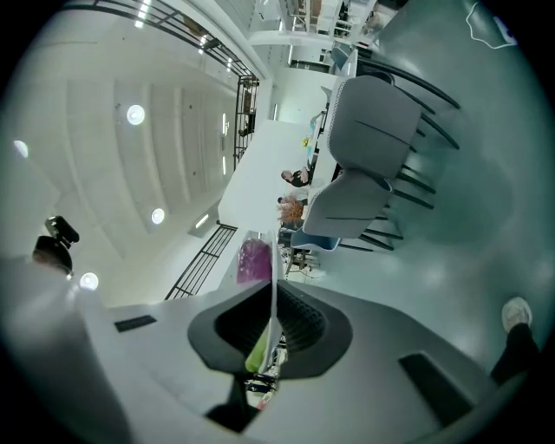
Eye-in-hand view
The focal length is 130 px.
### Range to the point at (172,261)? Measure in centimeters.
391.9 cm, roughly.

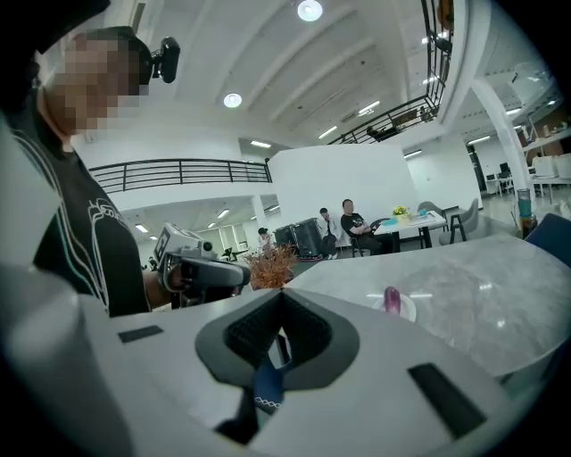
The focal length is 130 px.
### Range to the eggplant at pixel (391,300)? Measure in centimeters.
28.5 cm, roughly.

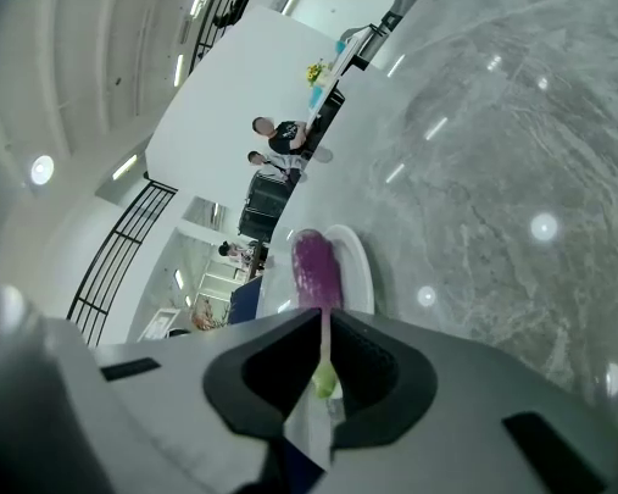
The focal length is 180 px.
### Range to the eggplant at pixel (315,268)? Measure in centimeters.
18.9 cm, roughly.

